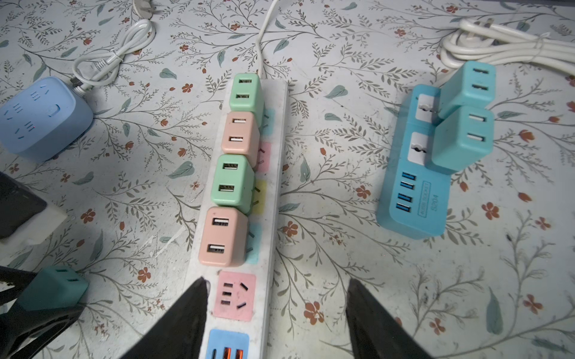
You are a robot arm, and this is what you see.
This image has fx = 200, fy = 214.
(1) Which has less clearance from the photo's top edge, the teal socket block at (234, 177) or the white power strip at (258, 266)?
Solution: the teal socket block
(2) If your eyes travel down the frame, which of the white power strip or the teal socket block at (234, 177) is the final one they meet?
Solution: the white power strip
